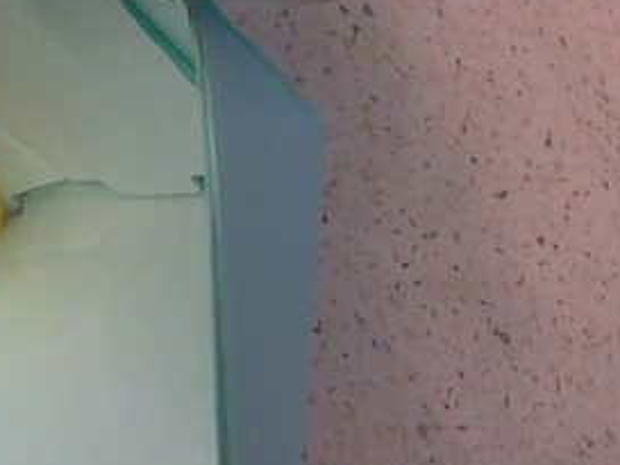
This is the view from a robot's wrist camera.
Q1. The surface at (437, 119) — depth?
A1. 0.290 meters

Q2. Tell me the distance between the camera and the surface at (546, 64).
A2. 0.324 meters

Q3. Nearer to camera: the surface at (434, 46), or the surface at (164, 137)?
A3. the surface at (164, 137)

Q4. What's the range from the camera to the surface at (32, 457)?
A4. 0.164 meters

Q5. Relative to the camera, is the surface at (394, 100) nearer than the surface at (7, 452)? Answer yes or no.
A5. no

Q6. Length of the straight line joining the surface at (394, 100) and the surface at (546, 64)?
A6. 0.072 meters

